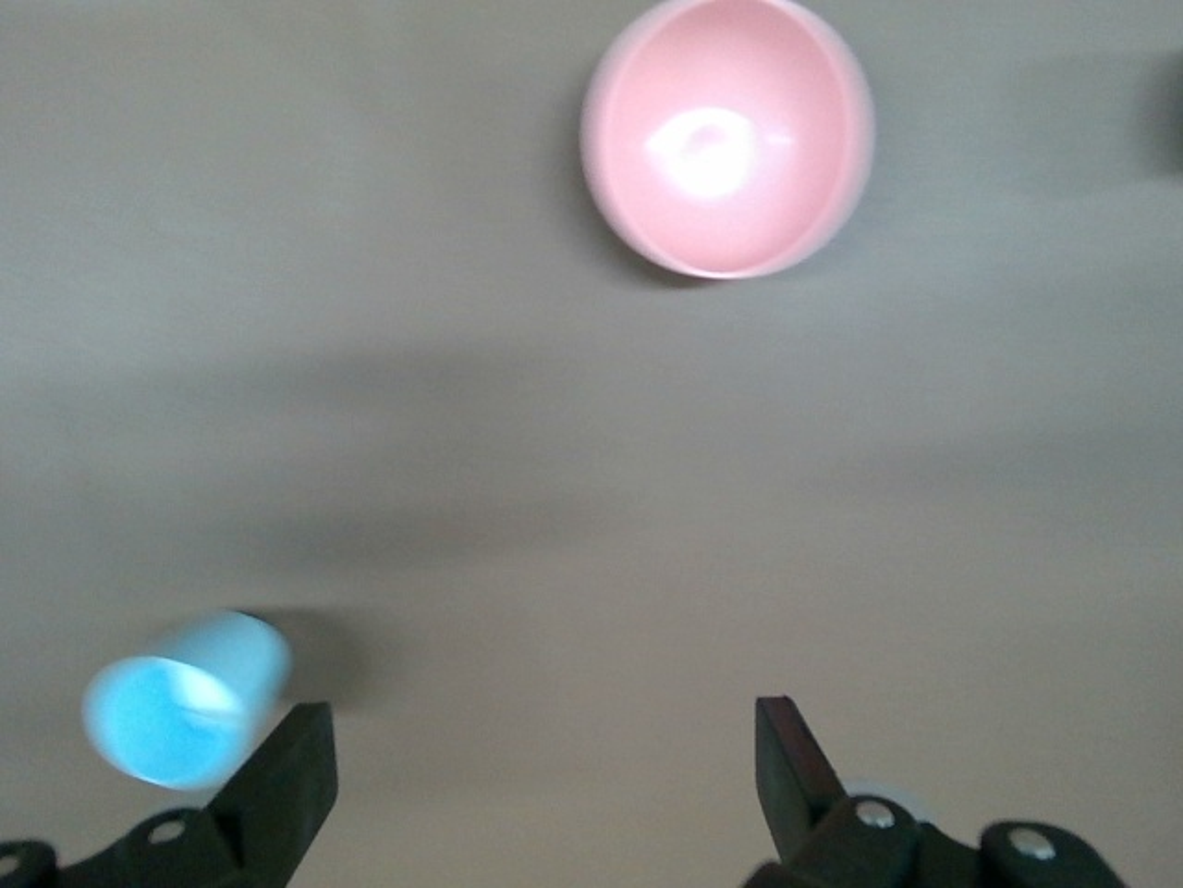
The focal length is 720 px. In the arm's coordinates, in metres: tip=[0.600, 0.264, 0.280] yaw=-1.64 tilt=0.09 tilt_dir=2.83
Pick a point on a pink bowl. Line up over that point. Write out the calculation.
Pink bowl: pixel (729, 124)
Spot straight below the gripper: (584, 449)
Offset right in the picture ≈ 0.083 m
Offset up in the picture ≈ 0.185 m
Picture right, in the arm's axes = (cos(yaw), sin(yaw)) = (cos(-1.64), sin(-1.64)) = (-0.069, -0.998)
Picture up, in the arm's axes = (-sin(yaw), cos(yaw)) = (0.998, -0.069)
Move = offset right * picture right + offset up * picture up = 0.083 * (-0.069, -0.998) + 0.185 * (0.998, -0.069) = (0.179, -0.096) m
New position = tip + move = (0.600, 0.264) + (0.179, -0.096) = (0.779, 0.168) m
Length of the move = sqrt(0.179^2 + (-0.096)^2) = 0.203 m
Already lined up (within 0.02 m)? 0.203 >= 0.02, so no
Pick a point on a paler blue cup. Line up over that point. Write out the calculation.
Paler blue cup: pixel (174, 713)
Spot straight below the gripper: (584, 449)
Offset right in the picture ≈ -0.242 m
Offset up in the picture ≈ -0.143 m
Picture right, in the arm's axes = (cos(yaw), sin(yaw)) = (cos(-1.64), sin(-1.64)) = (-0.069, -0.998)
Picture up, in the arm's axes = (-sin(yaw), cos(yaw)) = (0.998, -0.069)
Move = offset right * picture right + offset up * picture up = -0.242 * (-0.069, -0.998) + (-0.143) * (0.998, -0.069) = (-0.126, 0.251) m
New position = tip + move = (0.600, 0.264) + (-0.126, 0.251) = (0.474, 0.515) m
Length of the move = sqrt((-0.126)^2 + 0.251^2) = 0.281 m
Already lined up (within 0.02 m)? 0.281 >= 0.02, so no
